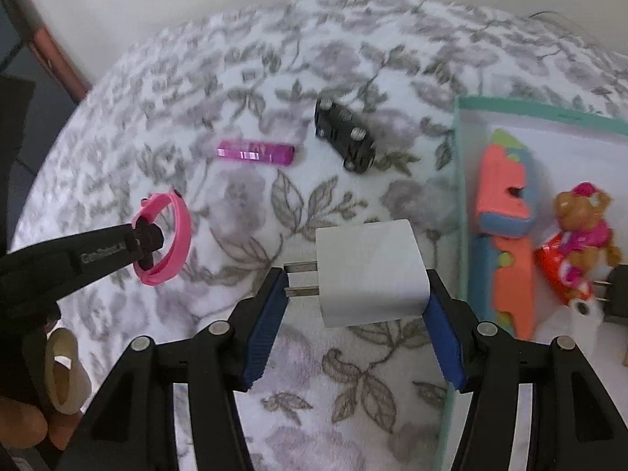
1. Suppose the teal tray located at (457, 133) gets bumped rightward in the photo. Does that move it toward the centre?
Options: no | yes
no
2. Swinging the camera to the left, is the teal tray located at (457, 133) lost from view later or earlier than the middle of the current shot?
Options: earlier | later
earlier
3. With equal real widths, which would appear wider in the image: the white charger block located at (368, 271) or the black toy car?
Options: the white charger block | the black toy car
the white charger block
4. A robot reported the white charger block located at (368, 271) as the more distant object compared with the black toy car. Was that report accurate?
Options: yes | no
no
